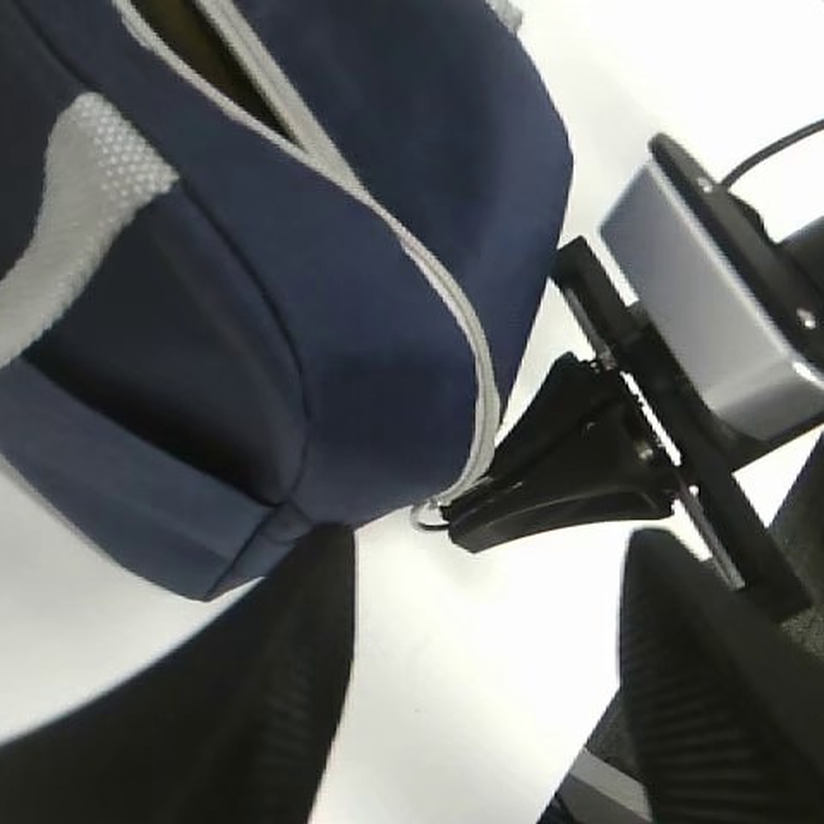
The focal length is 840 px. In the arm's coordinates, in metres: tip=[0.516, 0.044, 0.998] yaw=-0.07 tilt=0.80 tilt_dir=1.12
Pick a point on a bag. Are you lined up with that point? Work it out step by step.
Bag: at (237, 273)
Going straight down, the gripper lands at: (268, 665)
Offset right in the picture ≈ -0.039 m
Offset up in the picture ≈ 0.061 m
Picture right, in the arm's axes = (cos(yaw), sin(yaw)) = (cos(-0.07), sin(-0.07)) = (0.998, -0.070)
Picture up, in the arm's axes = (-sin(yaw), cos(yaw)) = (0.070, 0.998)
Move = offset right × picture right + offset up × picture up = -0.039 × (0.998, -0.070) + 0.061 × (0.070, 0.998) = (-0.035, 0.064) m
Goal = tip + move = (0.516, 0.044) + (-0.035, 0.064) = (0.481, 0.108) m
Length of the move = √((-0.035)² + 0.064²) = 0.073 m
Lined up (within 0.02 m)? 0.073 ≥ 0.02, so no
